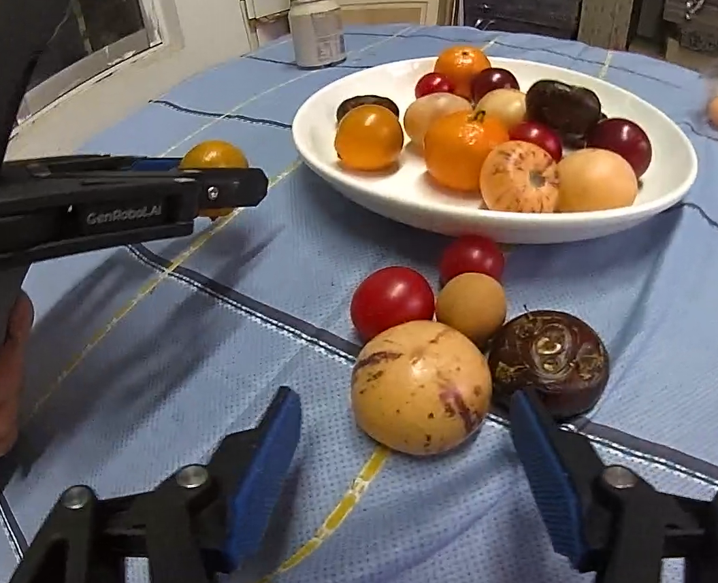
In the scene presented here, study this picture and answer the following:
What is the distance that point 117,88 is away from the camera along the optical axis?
1.079 meters

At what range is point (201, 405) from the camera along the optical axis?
0.519ft

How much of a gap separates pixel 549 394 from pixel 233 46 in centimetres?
161.4

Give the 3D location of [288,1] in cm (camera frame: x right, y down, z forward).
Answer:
(-31.4, -115.7, 136.7)

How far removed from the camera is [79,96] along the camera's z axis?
3.246 ft

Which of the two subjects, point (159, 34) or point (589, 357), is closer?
point (589, 357)

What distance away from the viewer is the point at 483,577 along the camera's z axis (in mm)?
100

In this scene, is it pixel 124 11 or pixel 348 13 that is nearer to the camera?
pixel 124 11

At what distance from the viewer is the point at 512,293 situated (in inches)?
6.90

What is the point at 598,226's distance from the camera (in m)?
0.148

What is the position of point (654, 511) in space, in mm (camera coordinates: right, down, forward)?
(53, 41, 55)

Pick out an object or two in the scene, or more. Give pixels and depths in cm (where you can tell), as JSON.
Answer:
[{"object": "dark brown fruit", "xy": [548, 364], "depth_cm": 12.5}, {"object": "plate", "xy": [670, 184]}, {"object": "tan striped fruit", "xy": [421, 388], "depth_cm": 11.5}]

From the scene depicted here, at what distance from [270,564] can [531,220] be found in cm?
15.3

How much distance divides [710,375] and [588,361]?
2.76 inches

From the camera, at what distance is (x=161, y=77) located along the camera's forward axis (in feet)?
3.864

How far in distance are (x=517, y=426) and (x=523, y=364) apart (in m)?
0.028

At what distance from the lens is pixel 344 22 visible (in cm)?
130.2

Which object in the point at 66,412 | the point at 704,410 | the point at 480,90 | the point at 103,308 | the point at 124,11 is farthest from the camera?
the point at 124,11
